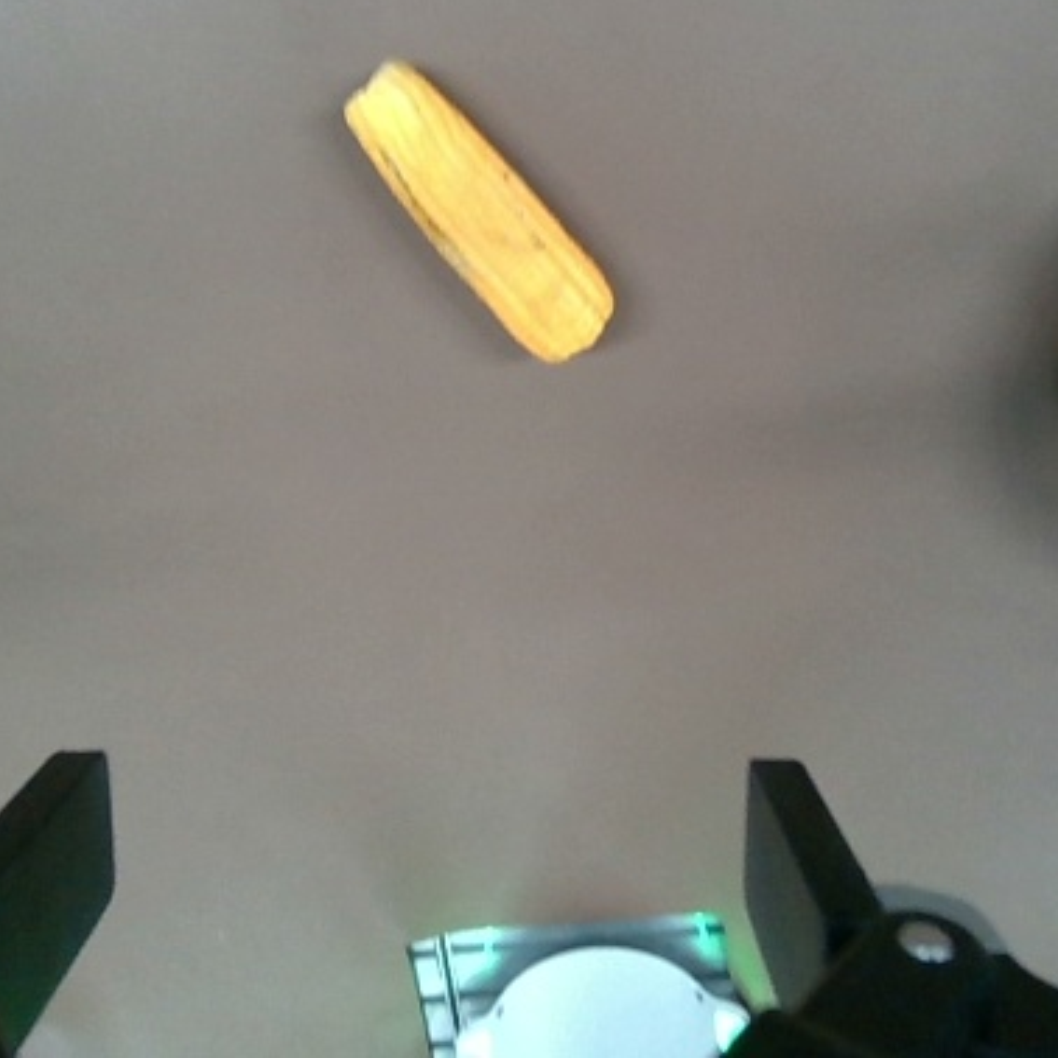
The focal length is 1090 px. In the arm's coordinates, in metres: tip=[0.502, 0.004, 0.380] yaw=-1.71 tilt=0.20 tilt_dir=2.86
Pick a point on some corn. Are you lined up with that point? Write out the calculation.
Corn: at (488, 225)
Spot straight below the gripper: (498, 290)
Error right in the image ≈ -0.004 m
Error up in the image ≈ 0.030 m
Image right, in the arm's axes = (cos(yaw), sin(yaw)) = (cos(-1.71), sin(-1.71)) = (-0.139, -0.990)
Image up, in the arm's axes = (-sin(yaw), cos(yaw)) = (0.990, -0.139)
Move = error right × image right + error up × image up = -0.004 × (-0.139, -0.990) + 0.030 × (0.990, -0.139) = (0.030, 0.000) m
New position = tip + move = (0.502, 0.004) + (0.030, 0.000) = (0.532, 0.004) m
Length of the move = √(0.030² + 0.000²) = 0.030 m
Lined up (within 0.02 m)? 0.030 ≥ 0.02, so no
